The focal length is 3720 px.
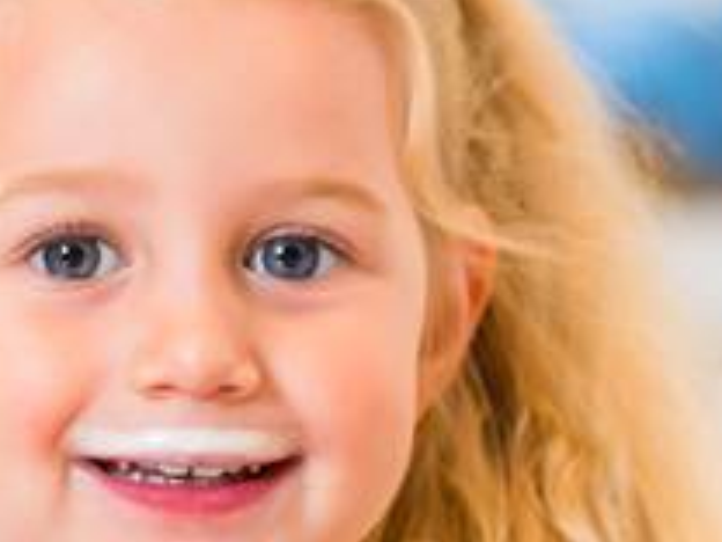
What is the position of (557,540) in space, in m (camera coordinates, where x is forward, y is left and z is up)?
(1.43, -0.07, -0.10)

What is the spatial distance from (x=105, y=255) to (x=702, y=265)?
9.59 feet

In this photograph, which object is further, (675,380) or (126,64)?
(675,380)

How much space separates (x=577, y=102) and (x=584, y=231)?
0.05 metres

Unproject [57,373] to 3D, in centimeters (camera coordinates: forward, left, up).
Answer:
(120, 10, -3)

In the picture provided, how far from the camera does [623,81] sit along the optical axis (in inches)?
160

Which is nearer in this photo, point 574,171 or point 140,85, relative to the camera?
point 140,85

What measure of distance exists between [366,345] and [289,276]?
0.03m

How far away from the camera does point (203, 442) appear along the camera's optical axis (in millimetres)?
1182

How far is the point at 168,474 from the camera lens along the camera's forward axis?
120cm

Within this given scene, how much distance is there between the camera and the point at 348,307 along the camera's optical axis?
4.03ft

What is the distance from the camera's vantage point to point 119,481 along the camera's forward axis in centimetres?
120

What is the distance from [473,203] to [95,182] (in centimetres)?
23

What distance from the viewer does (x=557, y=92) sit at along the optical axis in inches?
56.9

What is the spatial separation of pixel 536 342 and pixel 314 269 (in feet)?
0.75

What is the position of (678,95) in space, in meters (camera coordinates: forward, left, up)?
(4.11, -0.35, 0.19)

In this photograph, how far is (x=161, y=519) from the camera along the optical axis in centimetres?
120

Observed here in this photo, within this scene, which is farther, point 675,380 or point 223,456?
point 675,380

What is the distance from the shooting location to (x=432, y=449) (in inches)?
57.0

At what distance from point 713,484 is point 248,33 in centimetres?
36

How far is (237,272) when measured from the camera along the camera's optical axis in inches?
47.7
